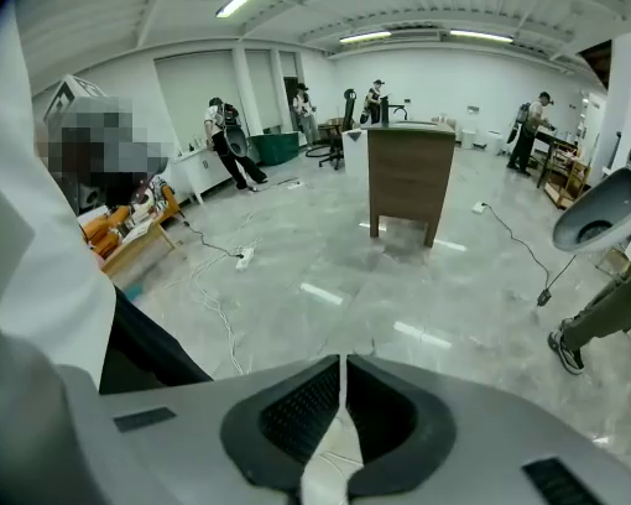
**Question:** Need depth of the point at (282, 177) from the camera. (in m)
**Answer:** 2.820 m

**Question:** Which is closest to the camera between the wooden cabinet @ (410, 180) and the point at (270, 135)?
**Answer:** the wooden cabinet @ (410, 180)

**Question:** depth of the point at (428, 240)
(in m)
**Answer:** 1.126 m

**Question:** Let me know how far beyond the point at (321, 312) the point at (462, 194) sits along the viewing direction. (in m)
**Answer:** 0.677 m

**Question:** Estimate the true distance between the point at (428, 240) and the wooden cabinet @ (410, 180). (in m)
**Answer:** 0.451 m

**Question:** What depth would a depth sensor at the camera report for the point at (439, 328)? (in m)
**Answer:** 0.732 m

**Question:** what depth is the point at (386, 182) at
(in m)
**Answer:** 1.027 m

